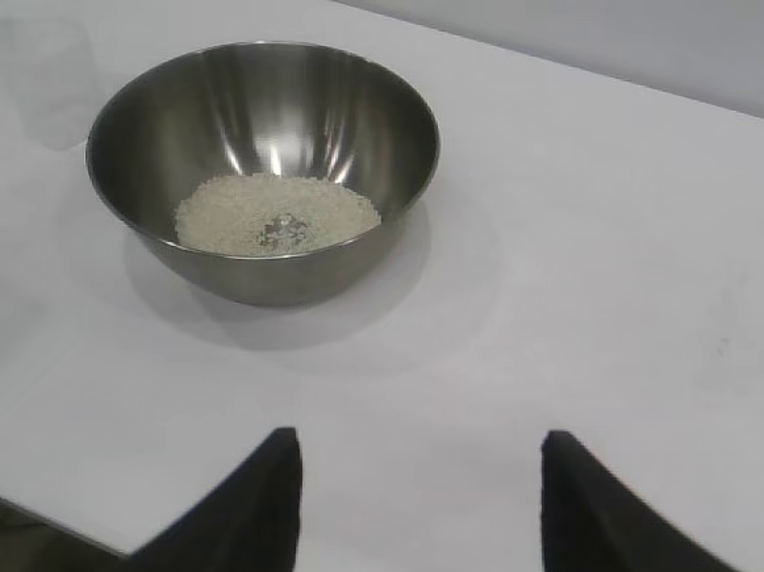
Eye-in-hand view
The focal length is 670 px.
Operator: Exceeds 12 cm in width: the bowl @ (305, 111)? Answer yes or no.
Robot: Yes
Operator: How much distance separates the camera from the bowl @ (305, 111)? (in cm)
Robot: 50.6
